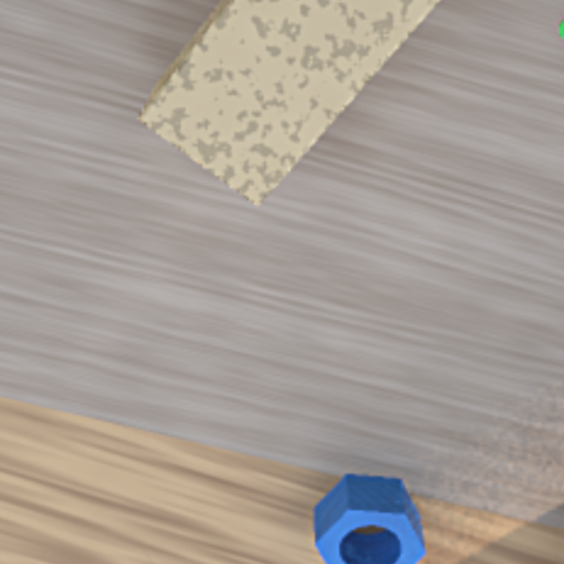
Q: depth from camera for the nut at (377, 548)
a. 32.3 cm b. 79.7 cm c. 50.8 cm d. 20.6 cm
A: a
Q: which one is more distant the box at (323, 3) or the spot at (496, 560)
a. the spot at (496, 560) b. the box at (323, 3)
A: a
Q: Is the camera closer to the spot at (86, 35) than to the spot at (272, 426)?
a. Yes b. No
A: a
Q: what is distance of the spot at (89, 23) to the camera
a. 17.1 cm b. 24.2 cm
A: b
Q: is the camera less than 60 cm away from the spot at (357, 235)
a. Yes b. No
A: a
Q: What distance is there between the box at (323, 3) and the spot at (272, 426)?
a. 15.0 cm b. 35.7 cm c. 23.2 cm
A: a
